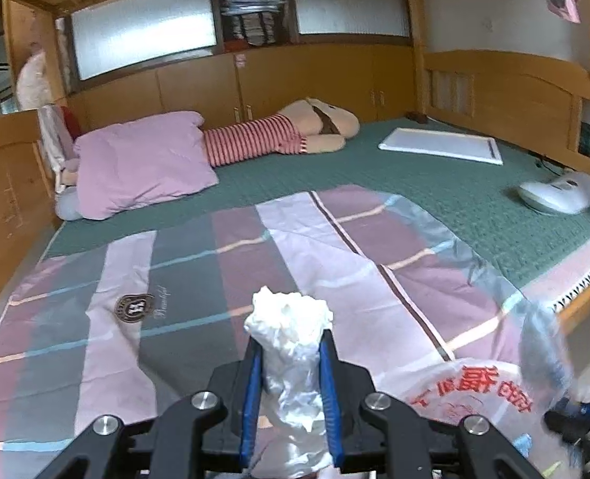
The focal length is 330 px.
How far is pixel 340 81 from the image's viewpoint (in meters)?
1.60

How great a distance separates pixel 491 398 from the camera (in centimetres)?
29.3

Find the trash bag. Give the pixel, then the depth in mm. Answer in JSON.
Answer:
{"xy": [471, 395], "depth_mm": 306}

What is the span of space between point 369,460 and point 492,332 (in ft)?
1.47

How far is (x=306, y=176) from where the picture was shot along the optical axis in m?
1.03

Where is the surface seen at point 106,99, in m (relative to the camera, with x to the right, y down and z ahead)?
(-0.898, -0.693, 1.273)

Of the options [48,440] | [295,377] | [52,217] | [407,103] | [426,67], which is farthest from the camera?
[407,103]

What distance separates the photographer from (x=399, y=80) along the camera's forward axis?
1.70m

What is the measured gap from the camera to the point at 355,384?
0.275 ft

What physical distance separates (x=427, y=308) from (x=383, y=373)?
14.1 cm

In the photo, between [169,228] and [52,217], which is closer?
[169,228]

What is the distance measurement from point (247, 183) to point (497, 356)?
868mm

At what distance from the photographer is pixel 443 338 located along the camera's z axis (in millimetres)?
408

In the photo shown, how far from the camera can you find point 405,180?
3.041 ft

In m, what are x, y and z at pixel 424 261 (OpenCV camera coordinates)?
(0.239, 0.038, 0.566)

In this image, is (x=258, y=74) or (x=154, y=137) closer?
(x=154, y=137)

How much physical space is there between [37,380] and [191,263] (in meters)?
0.39

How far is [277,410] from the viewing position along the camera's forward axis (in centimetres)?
10.6
